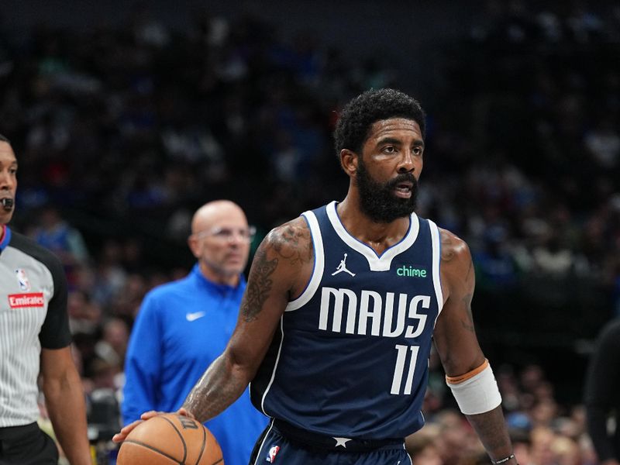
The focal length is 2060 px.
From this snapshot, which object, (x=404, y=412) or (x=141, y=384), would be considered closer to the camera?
(x=404, y=412)

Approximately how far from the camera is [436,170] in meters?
37.6

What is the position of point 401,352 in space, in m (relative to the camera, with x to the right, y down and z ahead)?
(0.35, 0.45, 7.77)

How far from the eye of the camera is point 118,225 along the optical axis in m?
28.2

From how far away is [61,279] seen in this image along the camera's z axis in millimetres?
8945

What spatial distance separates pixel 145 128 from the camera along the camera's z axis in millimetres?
32156

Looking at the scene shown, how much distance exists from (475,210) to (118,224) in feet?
28.3

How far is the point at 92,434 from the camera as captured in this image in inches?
490

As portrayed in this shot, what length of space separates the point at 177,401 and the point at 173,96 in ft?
76.0

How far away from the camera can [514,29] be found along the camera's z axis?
38.3 metres

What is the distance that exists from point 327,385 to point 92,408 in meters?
6.08

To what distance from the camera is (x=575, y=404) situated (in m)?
30.1

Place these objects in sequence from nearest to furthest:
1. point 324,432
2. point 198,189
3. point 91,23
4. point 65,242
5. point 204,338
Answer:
point 324,432, point 204,338, point 65,242, point 198,189, point 91,23

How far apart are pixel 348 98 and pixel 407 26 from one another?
441 cm

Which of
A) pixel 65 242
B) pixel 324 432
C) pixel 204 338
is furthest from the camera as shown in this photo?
pixel 65 242

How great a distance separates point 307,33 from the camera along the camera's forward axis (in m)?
39.0

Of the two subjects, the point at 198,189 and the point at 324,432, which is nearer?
the point at 324,432

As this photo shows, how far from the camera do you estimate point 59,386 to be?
29.5 feet

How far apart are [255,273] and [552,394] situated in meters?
22.9

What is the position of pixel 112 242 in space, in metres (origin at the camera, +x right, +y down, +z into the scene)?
(-2.60, 0.13, 27.08)

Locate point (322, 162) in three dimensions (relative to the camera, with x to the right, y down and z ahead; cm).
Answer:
(22, -119, 3503)

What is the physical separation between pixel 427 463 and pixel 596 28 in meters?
25.5
